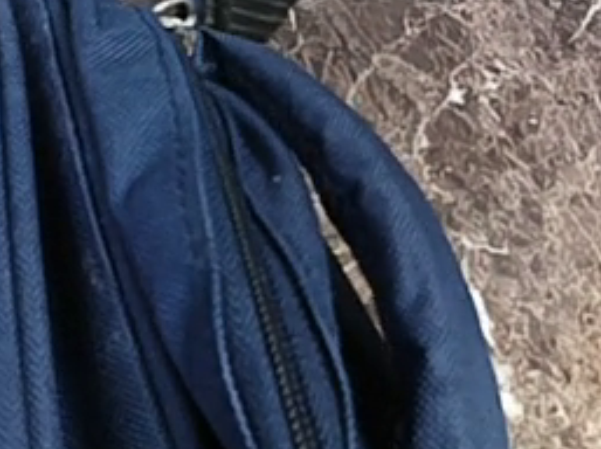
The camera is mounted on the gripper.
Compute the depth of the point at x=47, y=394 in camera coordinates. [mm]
It's 110 millimetres away.

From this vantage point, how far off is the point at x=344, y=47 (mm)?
About 295 millimetres from the camera.

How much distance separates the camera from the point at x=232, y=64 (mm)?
Approximately 157 millimetres.

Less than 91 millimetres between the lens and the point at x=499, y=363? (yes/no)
No.

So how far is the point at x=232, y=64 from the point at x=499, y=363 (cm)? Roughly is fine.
Straight line: 12 centimetres.

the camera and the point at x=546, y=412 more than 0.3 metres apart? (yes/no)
No.

